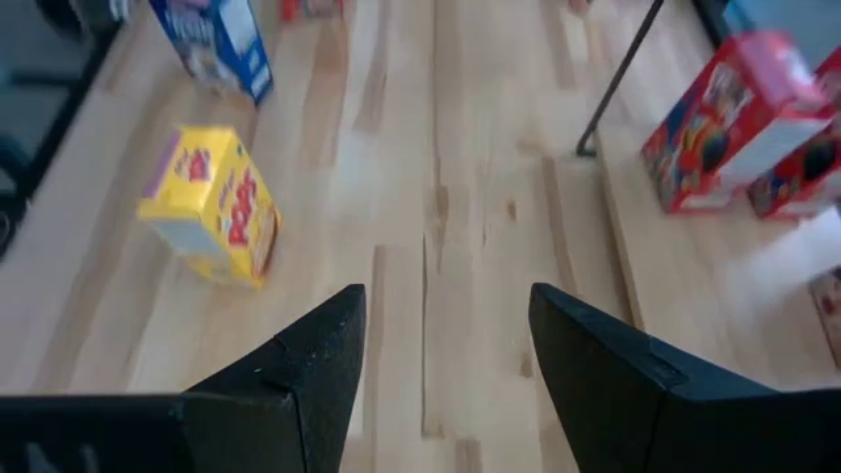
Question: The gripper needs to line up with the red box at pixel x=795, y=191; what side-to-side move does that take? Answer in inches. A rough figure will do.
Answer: 11 right

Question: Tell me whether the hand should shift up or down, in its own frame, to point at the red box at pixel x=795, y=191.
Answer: down

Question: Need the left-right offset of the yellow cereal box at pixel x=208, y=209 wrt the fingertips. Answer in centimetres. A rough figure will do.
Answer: 14 left

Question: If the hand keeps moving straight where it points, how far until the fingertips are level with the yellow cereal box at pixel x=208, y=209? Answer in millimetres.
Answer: 157

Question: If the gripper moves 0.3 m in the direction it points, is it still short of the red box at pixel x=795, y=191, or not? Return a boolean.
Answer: False

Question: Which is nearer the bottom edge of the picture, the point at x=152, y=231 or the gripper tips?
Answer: The gripper tips

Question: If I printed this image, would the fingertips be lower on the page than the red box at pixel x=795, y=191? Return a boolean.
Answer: True

